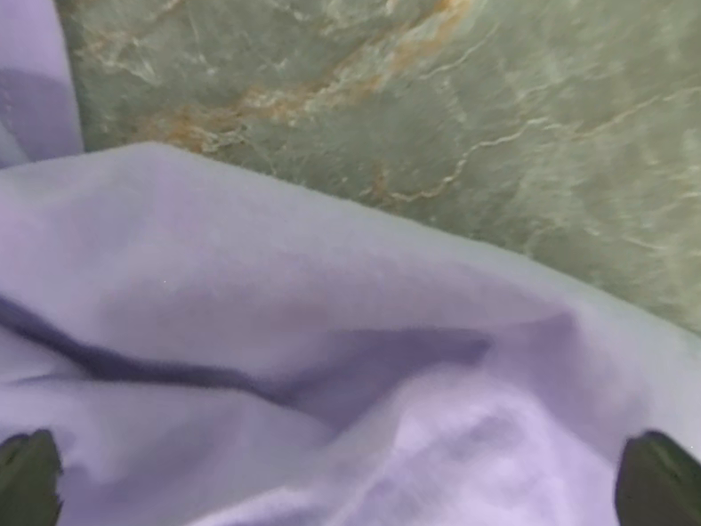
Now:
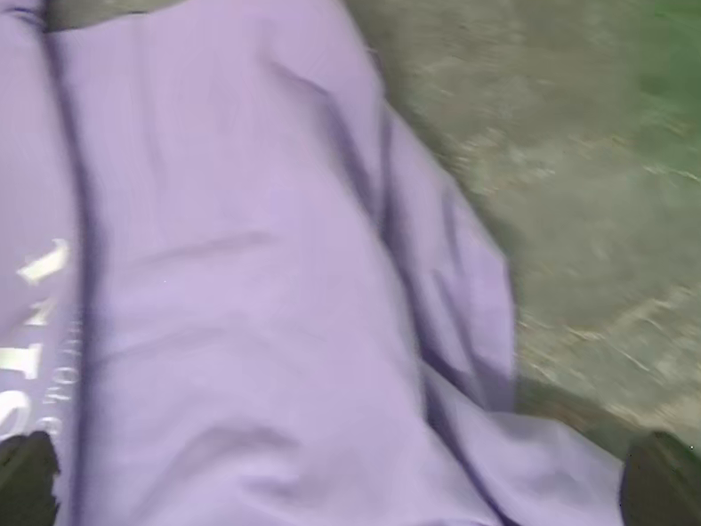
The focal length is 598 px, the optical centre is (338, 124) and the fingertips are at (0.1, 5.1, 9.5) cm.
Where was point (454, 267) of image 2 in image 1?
out of view
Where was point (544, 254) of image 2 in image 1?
out of view
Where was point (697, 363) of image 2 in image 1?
out of view
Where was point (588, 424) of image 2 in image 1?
[223, 143]
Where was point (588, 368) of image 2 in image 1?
[209, 42]
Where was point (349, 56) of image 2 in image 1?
out of view
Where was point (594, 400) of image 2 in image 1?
[225, 93]
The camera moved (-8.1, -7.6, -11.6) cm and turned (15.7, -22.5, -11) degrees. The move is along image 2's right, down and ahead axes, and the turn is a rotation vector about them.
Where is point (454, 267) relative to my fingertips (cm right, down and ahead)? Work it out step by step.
Match in image 1: out of view, so can't triangulate
Estimated depth ≈ 27.7 cm
Right of the camera ≈ 5.4 cm
Down from the camera ≈ 6.2 cm
Offset = (right, down, depth) - fingertips = (5.4, 6.2, 27.7) - (0.1, 5.1, 9.5) = (5.3, 1.1, 18.2) cm
Would the fingertips close on that exact spot? no
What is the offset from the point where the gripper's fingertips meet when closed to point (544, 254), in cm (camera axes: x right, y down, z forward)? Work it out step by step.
Match in image 1: out of view, so can't triangulate
Estimated depth ≈ 27.1 cm
Right of the camera ≈ 9.4 cm
Down from the camera ≈ 5.5 cm
Offset = (right, down, depth) - fingertips = (9.4, 5.5, 27.1) - (0.1, 5.1, 9.5) = (9.3, 0.4, 17.6) cm
Would the fingertips close on that exact spot? no
